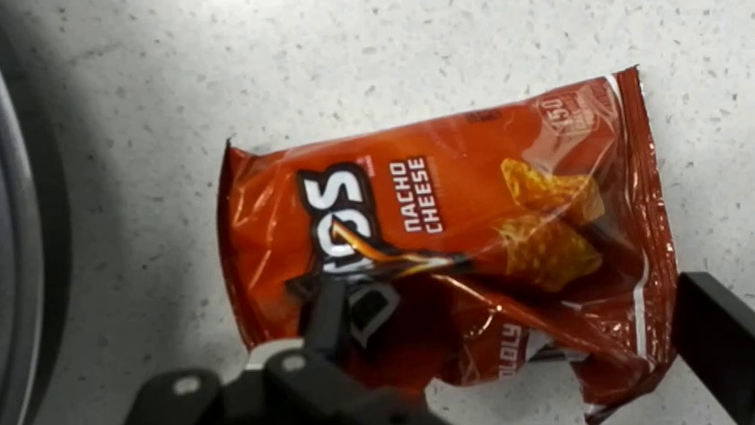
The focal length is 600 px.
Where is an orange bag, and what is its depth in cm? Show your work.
Pixel: (483, 214)
Edge pixels: (238, 318), (669, 235)
Size in pixels = √((669 − 238)² + (318 − 235)²) = 439 px
Physical size ≈ 14.3 cm
Depth = focal length × physical size ÷ size in pixels = 600 × 14.3 ÷ 439 = 19.5 cm
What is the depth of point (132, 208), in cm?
20.9
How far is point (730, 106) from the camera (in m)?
0.233
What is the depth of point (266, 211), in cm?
18.5
